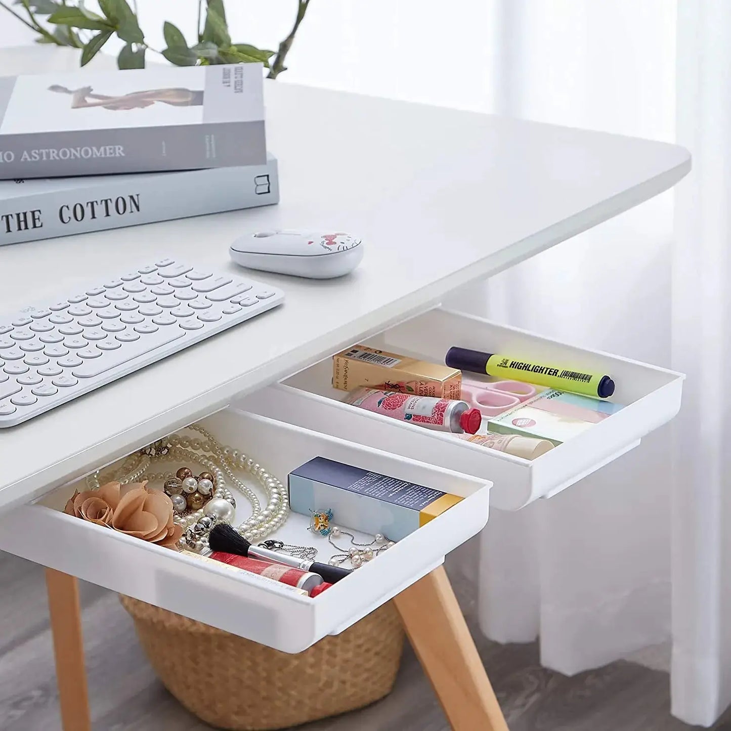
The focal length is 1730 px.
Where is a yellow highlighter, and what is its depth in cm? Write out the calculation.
Position in the image: (530, 371)
Endpoints: (447, 355), (612, 389)
Size in the image = √((612 − 447)² + (389 − 355)²) = 168 px
True size ≈ 13.2 cm
Distance from the camera = focal length × true size ÷ size in the image = 1730 × 13.2 ÷ 168 = 135.9 cm
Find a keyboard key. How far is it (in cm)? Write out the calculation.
Position in the image: (128, 351)
Endpoints: (75, 375), (180, 330)
Size in the image = √((180 − 75)² + (375 − 330)²) = 114 px
True size ≈ 7.3 cm
Distance from the camera = focal length × true size ÷ size in the image = 1730 × 7.3 ÷ 114 = 110.8 cm
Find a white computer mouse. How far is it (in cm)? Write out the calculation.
Position in the image: (298, 252)
Endpoints: (229, 249), (362, 255)
Size in the image = √((362 − 229)² + (255 − 249)²) = 133 px
True size ≈ 9.5 cm
Distance from the camera = focal length × true size ÷ size in the image = 1730 × 9.5 ÷ 133 = 123.6 cm
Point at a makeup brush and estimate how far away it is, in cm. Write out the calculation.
Position in the image: (245, 548)
Endpoints: (208, 534), (347, 575)
Size in the image = √((347 − 208)² + (575 − 534)²) = 145 px
True size ≈ 9.5 cm
Distance from the camera = focal length × true size ÷ size in the image = 1730 × 9.5 ÷ 145 = 113.3 cm
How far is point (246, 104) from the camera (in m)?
1.40
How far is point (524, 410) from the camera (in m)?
1.31
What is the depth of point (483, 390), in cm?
135.2
